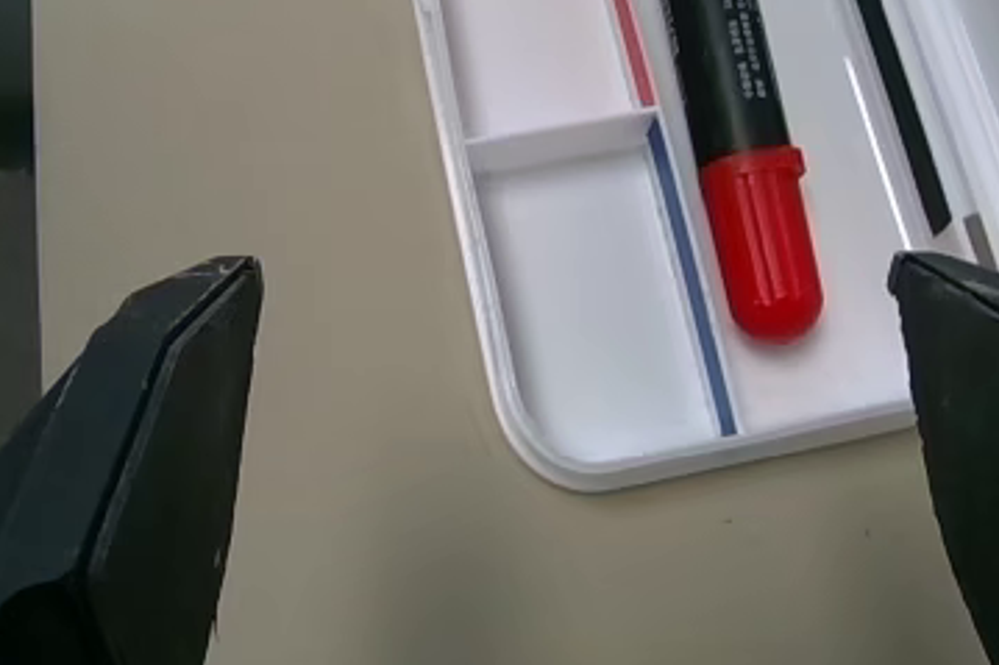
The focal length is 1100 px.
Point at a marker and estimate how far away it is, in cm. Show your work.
Pixel: (747, 162)
Edges: (670, 49), (763, 29)
Apparent size = √((763 − 670)² + (49 − 29)²) = 95 px
Real size ≈ 1.7 cm
Depth = focal length × real size / apparent size = 1100 × 1.7 / 95 = 19.7 cm
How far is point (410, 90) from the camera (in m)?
0.216
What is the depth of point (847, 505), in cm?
19.1
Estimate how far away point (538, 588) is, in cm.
18.7
